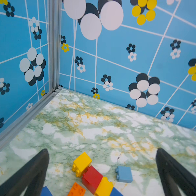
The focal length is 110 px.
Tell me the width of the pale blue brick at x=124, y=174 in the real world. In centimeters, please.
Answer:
Approximately 4.3 centimeters.
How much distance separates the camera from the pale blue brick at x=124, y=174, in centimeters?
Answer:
Approximately 30.1 centimeters.
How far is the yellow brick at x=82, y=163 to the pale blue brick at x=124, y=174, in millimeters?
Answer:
Approximately 119 millimeters.
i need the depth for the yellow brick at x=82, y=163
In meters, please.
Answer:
Approximately 0.285 meters.
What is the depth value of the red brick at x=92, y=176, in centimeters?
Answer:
Approximately 26.6 centimeters.
